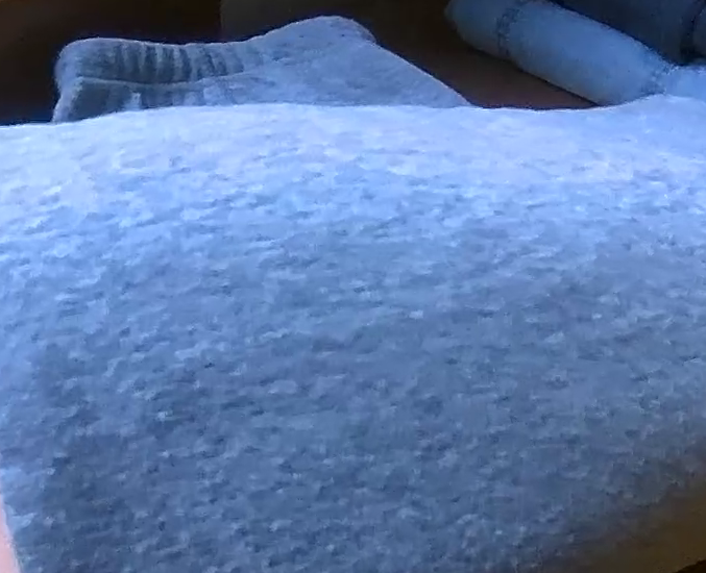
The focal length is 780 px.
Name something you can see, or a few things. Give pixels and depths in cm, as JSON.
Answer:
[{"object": "grey sweatpants", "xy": [354, 392], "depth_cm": 11.2}]

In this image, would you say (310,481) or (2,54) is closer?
(310,481)

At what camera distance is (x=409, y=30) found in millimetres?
599

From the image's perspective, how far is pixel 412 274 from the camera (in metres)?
0.12

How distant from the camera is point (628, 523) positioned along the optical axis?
0.412ft

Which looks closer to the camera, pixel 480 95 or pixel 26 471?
pixel 26 471

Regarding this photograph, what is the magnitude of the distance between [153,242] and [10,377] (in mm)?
27

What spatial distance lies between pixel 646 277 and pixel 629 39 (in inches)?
15.81

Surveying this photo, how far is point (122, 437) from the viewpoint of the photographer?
3.96 inches

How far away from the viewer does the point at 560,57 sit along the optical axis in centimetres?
50.7

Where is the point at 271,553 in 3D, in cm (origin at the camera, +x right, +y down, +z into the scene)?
(-1.1, 3.7, 10.5)

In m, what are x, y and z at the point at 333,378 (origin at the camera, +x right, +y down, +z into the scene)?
(-0.003, 0.013, 0.111)

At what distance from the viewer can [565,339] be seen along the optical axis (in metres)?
0.12

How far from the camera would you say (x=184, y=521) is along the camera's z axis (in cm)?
10.2

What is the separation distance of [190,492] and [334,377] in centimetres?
2.6

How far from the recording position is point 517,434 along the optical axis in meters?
0.12

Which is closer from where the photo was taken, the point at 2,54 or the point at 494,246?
the point at 494,246

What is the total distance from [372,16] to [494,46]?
12.4 cm
